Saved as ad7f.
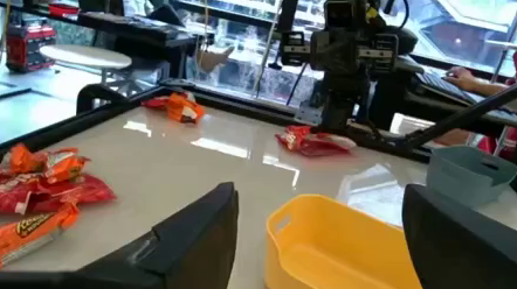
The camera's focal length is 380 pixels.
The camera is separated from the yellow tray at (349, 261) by 37.4cm.
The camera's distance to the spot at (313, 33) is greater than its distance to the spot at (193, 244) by 49.0cm.
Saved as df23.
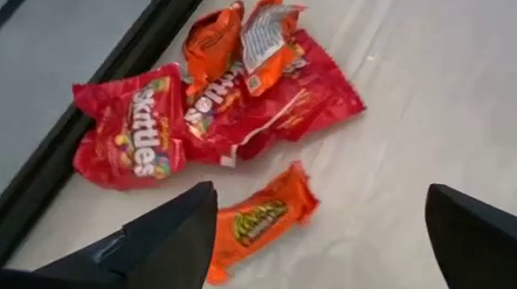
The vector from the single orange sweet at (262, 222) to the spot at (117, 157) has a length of 8.9cm.
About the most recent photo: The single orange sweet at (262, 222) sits 19.1cm from the camera.
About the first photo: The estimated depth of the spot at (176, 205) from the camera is 42.5cm.
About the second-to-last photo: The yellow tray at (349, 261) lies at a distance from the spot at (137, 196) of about 23.7cm.
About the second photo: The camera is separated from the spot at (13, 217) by 22.3cm.
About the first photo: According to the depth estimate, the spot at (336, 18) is 57.8cm from the camera.
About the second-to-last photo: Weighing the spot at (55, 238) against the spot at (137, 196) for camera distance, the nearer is the spot at (55, 238).
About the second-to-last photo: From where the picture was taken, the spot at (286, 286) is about 31.3cm away.
